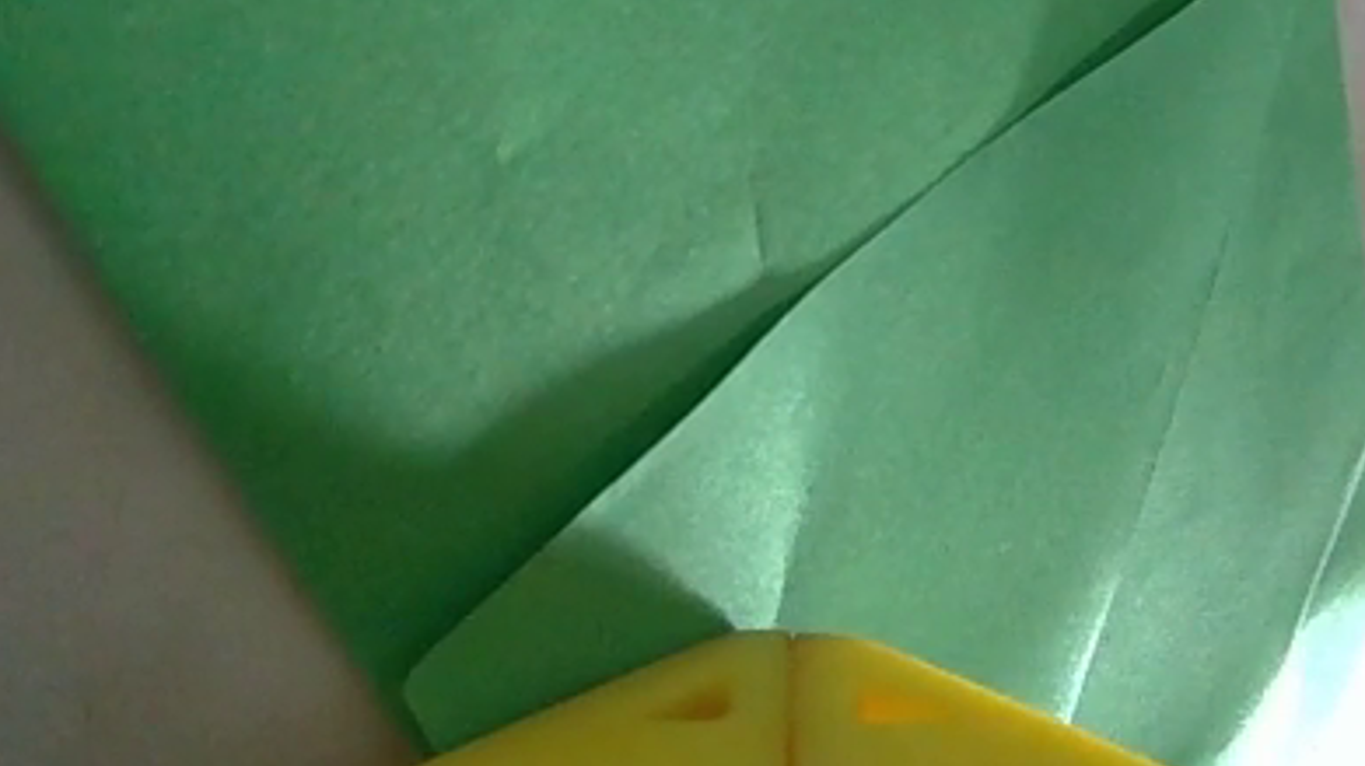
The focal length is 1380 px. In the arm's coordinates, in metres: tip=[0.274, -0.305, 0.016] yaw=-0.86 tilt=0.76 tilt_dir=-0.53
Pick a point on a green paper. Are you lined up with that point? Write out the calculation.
Green paper: at (1062, 445)
Going straight down, the gripper lands at: (771, 693)
Error right in the image ≈ 0.030 m
Error up in the image ≈ 0.011 m
Image right, in the arm's axes = (cos(yaw), sin(yaw)) = (cos(-0.86), sin(-0.86)) = (0.652, -0.758)
Image up, in the arm's axes = (-sin(yaw), cos(yaw)) = (0.758, 0.652)
Move = error right * image right + error up * image up = 0.030 * (0.652, -0.758) + 0.011 * (0.758, 0.652) = (0.028, -0.016) m
New position = tip + move = (0.274, -0.305) + (0.028, -0.016) = (0.302, -0.321) m
Distance to move = sqrt(0.028^2 + (-0.016)^2) = 0.032 m
Lined up (within 0.02 m)? 0.032 >= 0.02, so no
